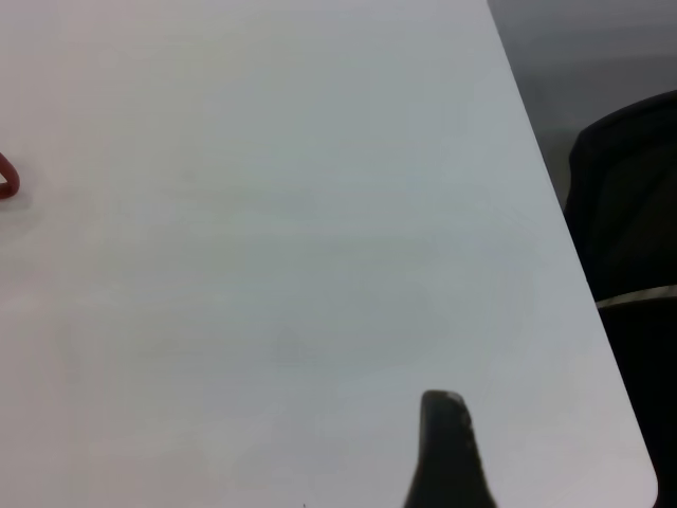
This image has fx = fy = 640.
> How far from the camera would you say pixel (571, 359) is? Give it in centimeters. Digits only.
51.6
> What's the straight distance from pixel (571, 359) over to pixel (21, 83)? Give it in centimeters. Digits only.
56.2
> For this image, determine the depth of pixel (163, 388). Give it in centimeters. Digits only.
47.9
